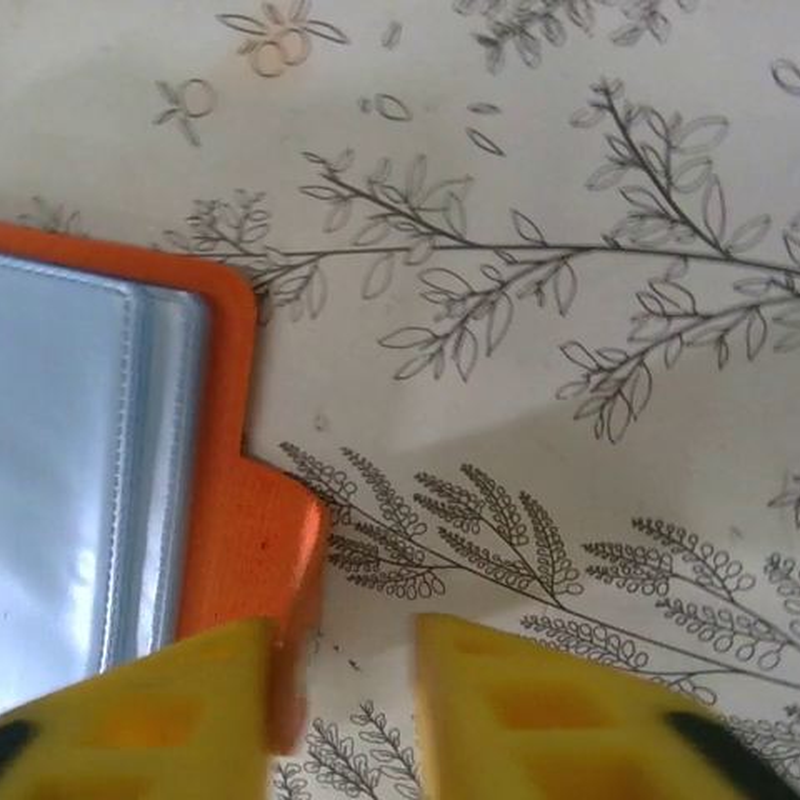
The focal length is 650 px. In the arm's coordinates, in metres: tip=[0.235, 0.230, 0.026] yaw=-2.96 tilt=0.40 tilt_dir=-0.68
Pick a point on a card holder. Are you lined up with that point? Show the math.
Card holder: at (20, 395)
Where the gripper would land: (368, 603)
Offset right in the picture ≈ -0.055 m
Offset up in the picture ≈ 0.036 m
Picture right, in the arm's axes = (cos(yaw), sin(yaw)) = (cos(-2.96), sin(-2.96)) = (-0.984, -0.181)
Picture up, in the arm's axes = (-sin(yaw), cos(yaw)) = (0.181, -0.984)
Move = offset right × picture right + offset up × picture up = -0.055 × (-0.984, -0.181) + 0.036 × (0.181, -0.984) = (0.061, -0.025) m
Goal = tip + move = (0.235, 0.230) + (0.061, -0.025) = (0.296, 0.205) m
Length of the move = √(0.061² + (-0.025)²) = 0.066 m
Lined up (within 0.02 m)? 0.066 ≥ 0.02, so no
